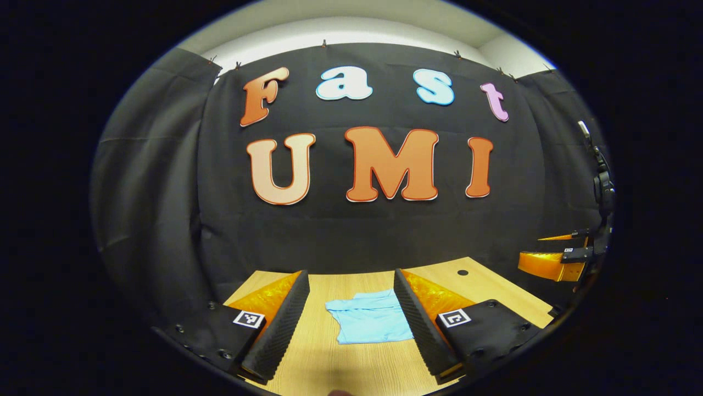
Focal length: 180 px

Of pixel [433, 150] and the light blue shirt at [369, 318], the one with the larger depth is pixel [433, 150].
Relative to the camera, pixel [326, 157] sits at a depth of 24.8 inches.
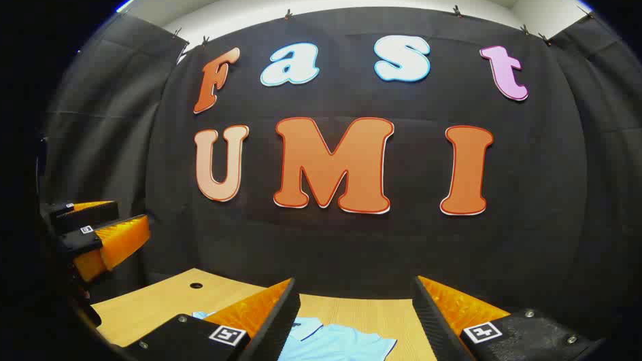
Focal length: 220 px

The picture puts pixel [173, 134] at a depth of 26.8 inches.
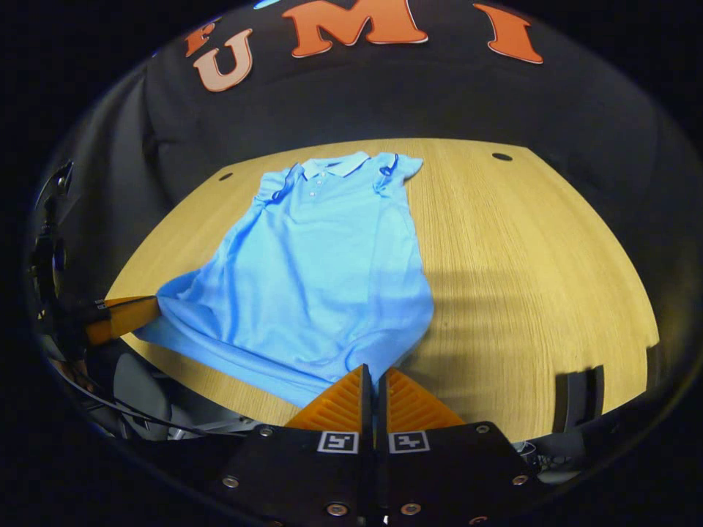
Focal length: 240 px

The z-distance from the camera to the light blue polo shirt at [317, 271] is 10.4 inches.
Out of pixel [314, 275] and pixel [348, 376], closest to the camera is pixel [348, 376].
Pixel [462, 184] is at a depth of 13.8 inches.
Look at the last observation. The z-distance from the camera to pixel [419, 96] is 17.2 inches.
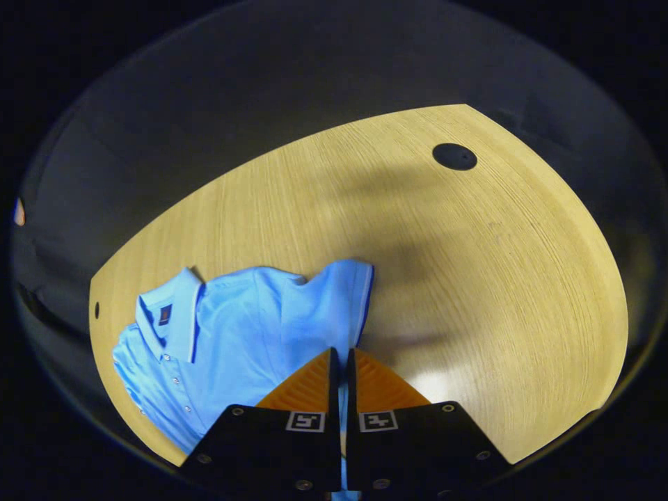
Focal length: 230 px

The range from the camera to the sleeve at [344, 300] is 6.3 inches.
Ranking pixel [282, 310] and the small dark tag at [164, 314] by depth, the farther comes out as the small dark tag at [164, 314].
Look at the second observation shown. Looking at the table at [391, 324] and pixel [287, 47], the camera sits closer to the table at [391, 324].
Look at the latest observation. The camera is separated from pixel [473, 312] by 5.6 inches.
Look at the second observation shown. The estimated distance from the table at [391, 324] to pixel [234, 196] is 26.1 inches.
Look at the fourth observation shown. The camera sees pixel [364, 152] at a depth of 9.3 inches.
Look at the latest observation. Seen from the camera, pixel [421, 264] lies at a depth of 6.7 inches.
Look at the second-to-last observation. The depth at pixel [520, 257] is 8.7 inches.
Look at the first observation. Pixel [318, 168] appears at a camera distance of 25.0 inches.
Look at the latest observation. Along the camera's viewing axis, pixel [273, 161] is 10.5 inches out.
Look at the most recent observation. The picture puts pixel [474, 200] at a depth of 7.0 inches.
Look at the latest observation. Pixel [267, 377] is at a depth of 6.1 inches.
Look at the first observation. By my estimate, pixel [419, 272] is 27.1 inches from the camera.
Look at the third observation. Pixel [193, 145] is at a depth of 22.2 inches.
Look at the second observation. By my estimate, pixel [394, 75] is 23.6 inches from the camera.
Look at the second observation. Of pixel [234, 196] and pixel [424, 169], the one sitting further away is pixel [234, 196].
